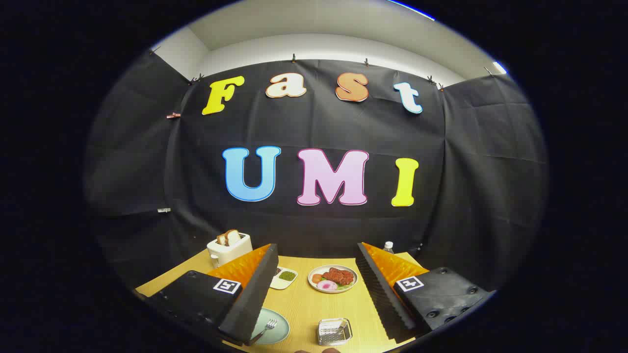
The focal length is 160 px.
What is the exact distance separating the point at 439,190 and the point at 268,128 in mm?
1145

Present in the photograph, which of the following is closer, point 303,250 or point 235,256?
point 235,256

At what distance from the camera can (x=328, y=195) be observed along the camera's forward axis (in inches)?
30.94

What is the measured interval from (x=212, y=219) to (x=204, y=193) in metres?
0.18

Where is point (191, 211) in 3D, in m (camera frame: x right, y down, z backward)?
(-0.832, 0.214, -0.793)

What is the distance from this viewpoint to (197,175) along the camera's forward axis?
768mm

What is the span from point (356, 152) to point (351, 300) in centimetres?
74.9

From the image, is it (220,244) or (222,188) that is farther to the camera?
(222,188)

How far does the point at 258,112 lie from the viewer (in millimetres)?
756

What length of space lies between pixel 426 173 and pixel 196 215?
1490mm

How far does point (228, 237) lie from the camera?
57.1 cm

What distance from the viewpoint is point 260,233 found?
796 mm

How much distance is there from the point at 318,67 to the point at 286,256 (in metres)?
1.31

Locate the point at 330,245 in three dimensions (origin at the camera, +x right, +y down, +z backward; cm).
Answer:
(6.5, 39.1, -81.0)

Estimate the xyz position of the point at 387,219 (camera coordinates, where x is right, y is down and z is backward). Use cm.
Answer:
(38.7, 23.8, -82.4)

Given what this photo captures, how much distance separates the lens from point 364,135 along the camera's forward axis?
78.9 centimetres

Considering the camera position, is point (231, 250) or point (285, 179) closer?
point (231, 250)

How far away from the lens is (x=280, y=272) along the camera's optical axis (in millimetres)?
581

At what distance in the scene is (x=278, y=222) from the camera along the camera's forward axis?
0.79 m

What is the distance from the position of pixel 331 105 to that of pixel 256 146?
468mm

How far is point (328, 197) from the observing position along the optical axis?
2.582 feet
